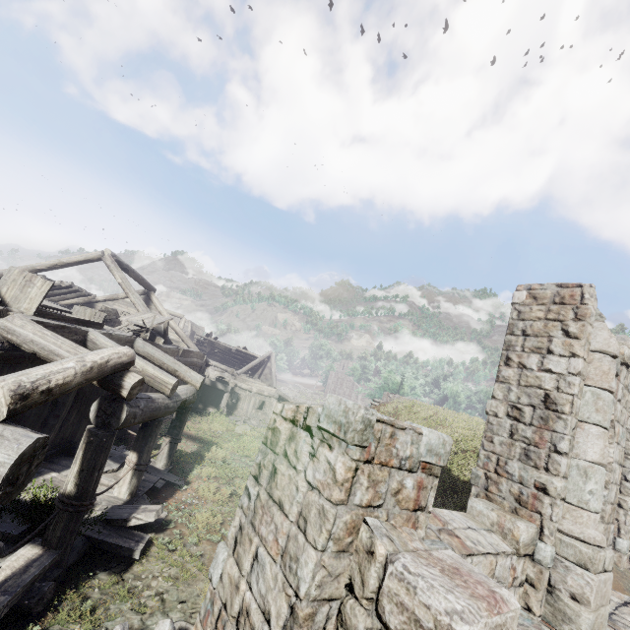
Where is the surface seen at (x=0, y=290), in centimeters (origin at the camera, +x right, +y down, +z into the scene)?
(-606, -46, 607)

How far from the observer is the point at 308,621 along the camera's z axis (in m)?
2.23

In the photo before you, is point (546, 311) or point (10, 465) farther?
point (546, 311)

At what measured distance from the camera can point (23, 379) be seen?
3340 mm

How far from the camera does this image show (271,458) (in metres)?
3.15

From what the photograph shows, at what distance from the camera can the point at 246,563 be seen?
2812 mm

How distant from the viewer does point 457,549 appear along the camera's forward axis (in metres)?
3.88

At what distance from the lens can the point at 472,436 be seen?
11883mm

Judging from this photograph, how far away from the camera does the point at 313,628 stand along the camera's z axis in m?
2.25

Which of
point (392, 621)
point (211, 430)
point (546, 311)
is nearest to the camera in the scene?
point (392, 621)

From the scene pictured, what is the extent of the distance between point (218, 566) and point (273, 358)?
29.1 m

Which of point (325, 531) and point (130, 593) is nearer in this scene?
point (325, 531)

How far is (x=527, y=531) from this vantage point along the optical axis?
4.72 m

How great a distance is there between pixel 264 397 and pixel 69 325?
22.4 meters

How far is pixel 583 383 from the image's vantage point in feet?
17.8

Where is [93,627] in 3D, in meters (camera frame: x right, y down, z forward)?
(-2.92, 4.10, 4.14)

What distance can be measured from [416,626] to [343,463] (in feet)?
3.26

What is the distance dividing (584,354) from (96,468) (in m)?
8.23

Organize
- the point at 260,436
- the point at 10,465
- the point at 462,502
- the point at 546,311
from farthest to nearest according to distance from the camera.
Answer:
the point at 260,436, the point at 462,502, the point at 546,311, the point at 10,465

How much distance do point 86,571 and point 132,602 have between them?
3.05 feet

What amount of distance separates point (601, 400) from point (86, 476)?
8402 millimetres

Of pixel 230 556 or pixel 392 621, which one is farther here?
pixel 230 556

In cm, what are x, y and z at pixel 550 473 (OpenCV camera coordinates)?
(382, 257, 510)
